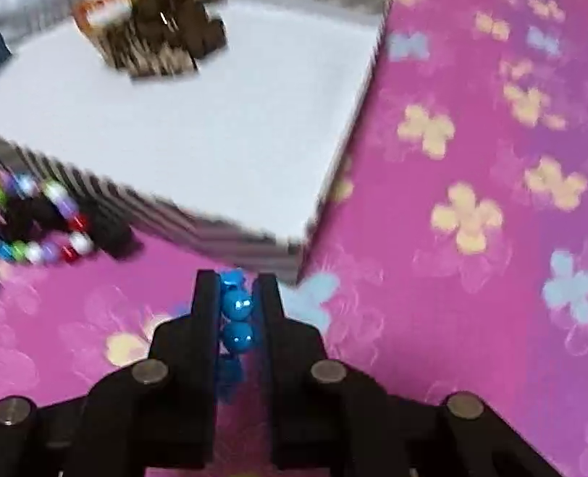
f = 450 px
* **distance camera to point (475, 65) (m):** 0.297
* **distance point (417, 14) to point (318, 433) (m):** 0.359
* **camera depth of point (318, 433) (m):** 0.070
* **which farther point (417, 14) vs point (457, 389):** point (417, 14)
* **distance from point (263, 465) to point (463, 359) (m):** 0.094
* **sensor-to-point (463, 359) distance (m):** 0.181
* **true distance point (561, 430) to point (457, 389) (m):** 0.060
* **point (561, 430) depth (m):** 0.162
